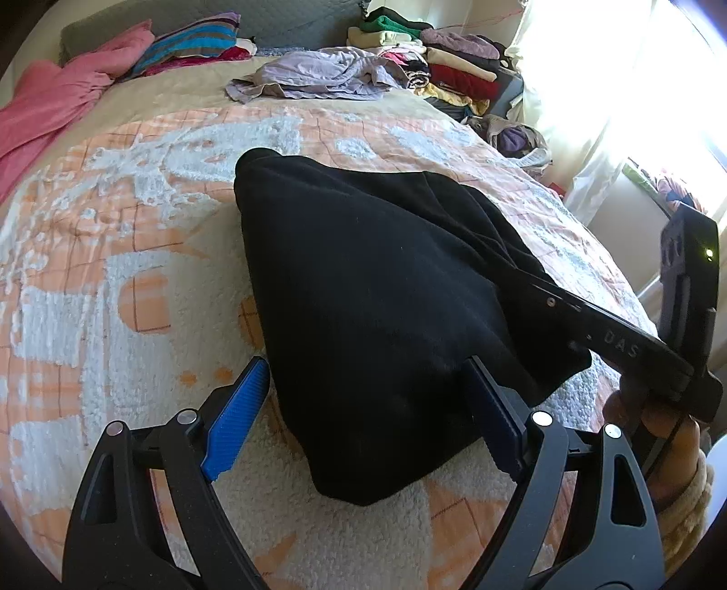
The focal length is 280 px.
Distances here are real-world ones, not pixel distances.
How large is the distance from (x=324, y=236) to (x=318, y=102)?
0.534 m

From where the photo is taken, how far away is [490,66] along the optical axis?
48.64 inches

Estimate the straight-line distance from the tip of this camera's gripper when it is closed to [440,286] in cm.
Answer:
5.4

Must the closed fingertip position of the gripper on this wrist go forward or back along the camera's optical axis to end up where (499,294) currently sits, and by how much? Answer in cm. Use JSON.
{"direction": "forward", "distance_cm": 2.6}

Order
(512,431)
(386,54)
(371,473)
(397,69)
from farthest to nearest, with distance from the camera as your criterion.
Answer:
(386,54) > (397,69) > (371,473) > (512,431)

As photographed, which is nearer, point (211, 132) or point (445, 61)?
point (211, 132)

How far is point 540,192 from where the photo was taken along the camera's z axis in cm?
44.5

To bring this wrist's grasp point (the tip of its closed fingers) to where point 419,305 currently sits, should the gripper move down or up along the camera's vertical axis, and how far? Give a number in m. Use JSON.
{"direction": "up", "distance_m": 0.027}

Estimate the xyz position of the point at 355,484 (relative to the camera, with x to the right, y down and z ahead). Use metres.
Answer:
(-0.003, 0.074, 0.087)

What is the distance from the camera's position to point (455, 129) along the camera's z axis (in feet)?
1.905

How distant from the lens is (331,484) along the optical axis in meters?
0.089

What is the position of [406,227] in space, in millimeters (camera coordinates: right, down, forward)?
(27, -37, 168)

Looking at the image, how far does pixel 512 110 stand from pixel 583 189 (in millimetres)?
739

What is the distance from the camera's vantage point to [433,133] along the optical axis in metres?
0.503

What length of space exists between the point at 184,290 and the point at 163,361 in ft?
0.178

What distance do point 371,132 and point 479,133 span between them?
1205 mm

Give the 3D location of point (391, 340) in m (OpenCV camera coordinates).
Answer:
(0.011, 0.020, 0.109)

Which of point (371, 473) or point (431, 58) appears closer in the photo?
point (371, 473)

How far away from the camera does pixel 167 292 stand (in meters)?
0.162

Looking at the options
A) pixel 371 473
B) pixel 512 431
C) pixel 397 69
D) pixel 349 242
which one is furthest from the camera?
pixel 397 69

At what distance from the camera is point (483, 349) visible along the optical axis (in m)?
0.123

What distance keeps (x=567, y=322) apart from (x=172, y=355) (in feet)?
0.758

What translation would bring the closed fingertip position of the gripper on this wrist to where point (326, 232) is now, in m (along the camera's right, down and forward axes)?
(-0.019, -0.064, 0.014)

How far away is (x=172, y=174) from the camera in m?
0.245

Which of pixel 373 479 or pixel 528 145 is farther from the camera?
pixel 528 145

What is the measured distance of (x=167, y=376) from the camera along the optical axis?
12.8 cm

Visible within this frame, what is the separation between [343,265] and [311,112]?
45.8 cm
